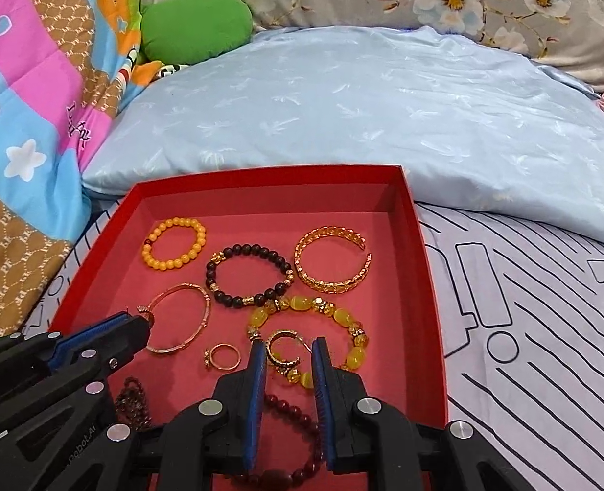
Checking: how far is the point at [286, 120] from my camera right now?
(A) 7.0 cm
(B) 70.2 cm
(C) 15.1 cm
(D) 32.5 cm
D
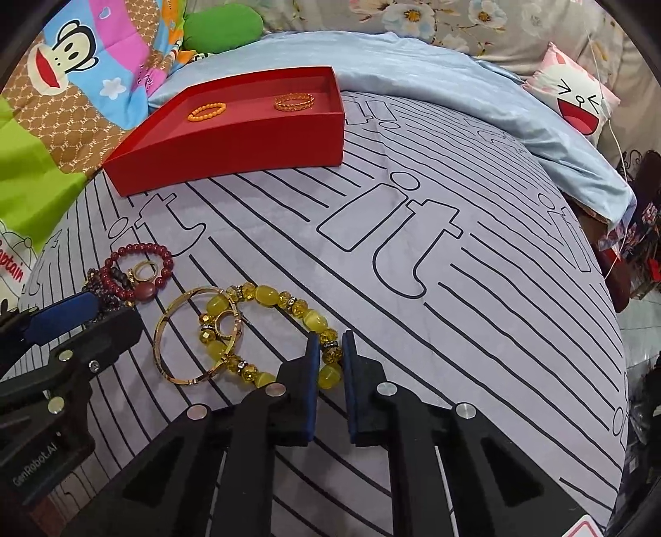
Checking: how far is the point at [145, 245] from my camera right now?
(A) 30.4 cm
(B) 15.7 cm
B
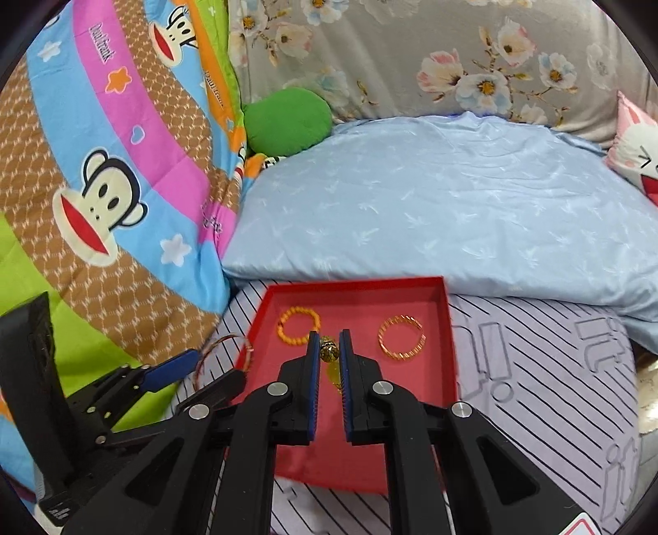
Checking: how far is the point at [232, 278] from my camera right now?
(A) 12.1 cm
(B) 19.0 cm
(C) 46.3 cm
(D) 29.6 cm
C
